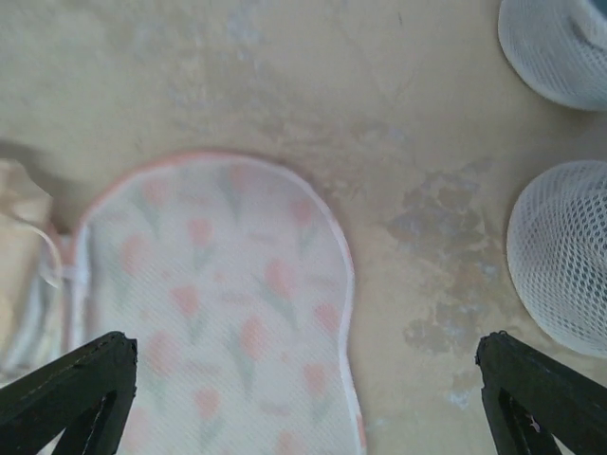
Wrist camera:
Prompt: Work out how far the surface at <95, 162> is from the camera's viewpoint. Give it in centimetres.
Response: Close to 27.1 cm.

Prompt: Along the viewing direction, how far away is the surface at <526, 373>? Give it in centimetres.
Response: Close to 7.3 cm.

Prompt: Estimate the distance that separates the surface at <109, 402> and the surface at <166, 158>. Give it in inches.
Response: Around 8.8 in.

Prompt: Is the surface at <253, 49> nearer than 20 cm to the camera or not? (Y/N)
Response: N

